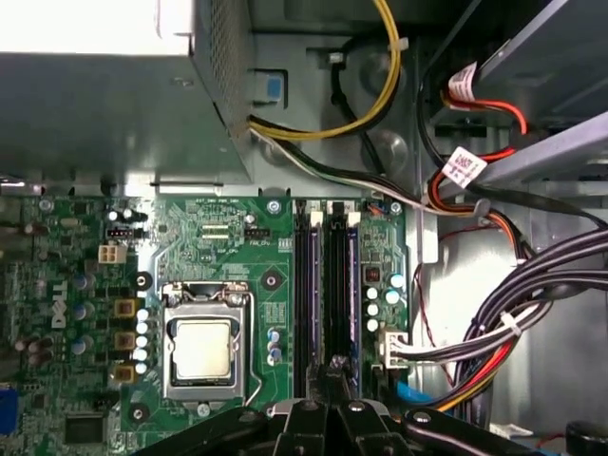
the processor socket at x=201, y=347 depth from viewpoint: 21.0 cm.
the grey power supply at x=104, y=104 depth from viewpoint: 11.0 cm.
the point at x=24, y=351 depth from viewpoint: 21.0 cm.
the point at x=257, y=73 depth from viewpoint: 24.0 cm.
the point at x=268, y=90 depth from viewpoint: 23.9 cm.
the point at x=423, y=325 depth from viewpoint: 23.3 cm.
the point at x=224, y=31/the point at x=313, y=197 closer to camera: The point at x=224, y=31.
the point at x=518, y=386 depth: 24.1 cm.
